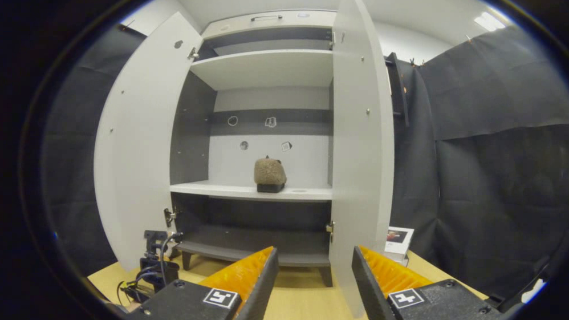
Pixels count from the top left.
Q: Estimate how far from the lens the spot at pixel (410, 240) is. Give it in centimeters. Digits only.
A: 45.2
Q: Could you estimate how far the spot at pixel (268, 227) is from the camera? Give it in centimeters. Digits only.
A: 60.4
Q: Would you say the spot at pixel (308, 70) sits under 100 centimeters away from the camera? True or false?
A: True
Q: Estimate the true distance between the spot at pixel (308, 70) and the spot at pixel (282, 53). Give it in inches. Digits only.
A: 5.1
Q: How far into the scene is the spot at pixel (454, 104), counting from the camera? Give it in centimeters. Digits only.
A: 65.2
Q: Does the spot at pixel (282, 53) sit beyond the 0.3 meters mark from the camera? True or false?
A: True
